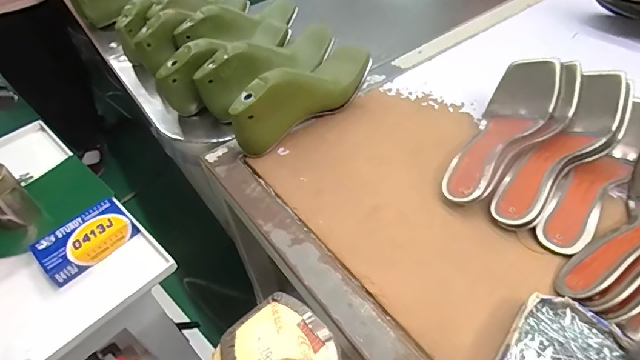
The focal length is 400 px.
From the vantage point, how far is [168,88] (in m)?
0.56

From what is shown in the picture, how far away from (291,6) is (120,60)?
13.74 inches

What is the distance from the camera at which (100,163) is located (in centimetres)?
156.4

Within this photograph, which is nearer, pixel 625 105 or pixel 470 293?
pixel 470 293

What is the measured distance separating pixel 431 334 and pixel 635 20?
65.9 cm

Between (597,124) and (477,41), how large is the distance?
301mm

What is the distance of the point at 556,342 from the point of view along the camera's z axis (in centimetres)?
32.0

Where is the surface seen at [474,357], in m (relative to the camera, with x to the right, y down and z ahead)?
(0.128, 0.146, 0.328)

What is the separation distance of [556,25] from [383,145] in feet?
1.44

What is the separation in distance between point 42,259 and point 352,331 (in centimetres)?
41.9

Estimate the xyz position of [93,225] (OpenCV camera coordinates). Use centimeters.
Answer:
(-31.3, 6.2, 54.8)

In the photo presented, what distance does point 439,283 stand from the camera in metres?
0.38

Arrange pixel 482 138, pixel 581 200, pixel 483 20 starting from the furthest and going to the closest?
pixel 483 20 > pixel 482 138 > pixel 581 200

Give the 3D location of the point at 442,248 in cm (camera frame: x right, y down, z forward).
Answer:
(12.4, 7.0, 40.2)

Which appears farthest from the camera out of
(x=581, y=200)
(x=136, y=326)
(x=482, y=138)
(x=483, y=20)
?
(x=483, y=20)

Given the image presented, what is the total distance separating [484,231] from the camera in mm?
415

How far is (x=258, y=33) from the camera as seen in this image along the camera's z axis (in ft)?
2.15

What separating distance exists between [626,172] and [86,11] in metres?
0.97

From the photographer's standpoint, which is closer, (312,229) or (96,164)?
(312,229)

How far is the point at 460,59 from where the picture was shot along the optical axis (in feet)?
2.12

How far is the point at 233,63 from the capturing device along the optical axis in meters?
0.55

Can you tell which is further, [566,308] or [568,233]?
[568,233]

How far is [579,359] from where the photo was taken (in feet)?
1.02
